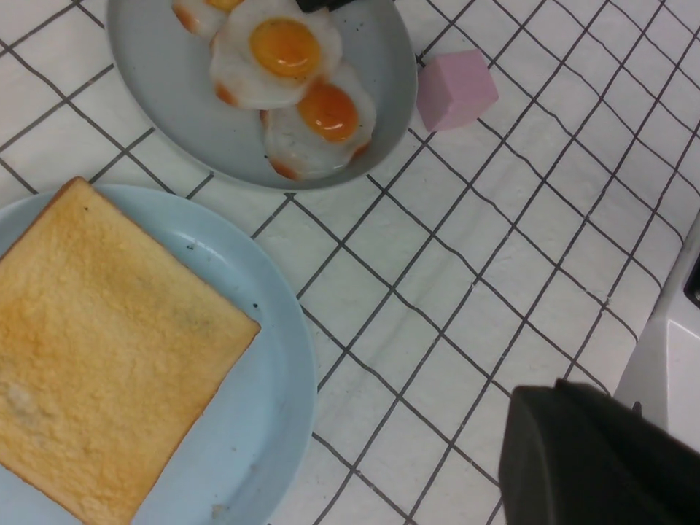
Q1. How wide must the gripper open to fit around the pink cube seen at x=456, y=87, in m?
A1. 0.048

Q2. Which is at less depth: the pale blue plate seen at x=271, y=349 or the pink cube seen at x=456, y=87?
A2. pale blue plate

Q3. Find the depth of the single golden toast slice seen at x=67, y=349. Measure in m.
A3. 0.278

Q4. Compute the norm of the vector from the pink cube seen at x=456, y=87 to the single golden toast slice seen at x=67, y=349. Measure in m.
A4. 0.278

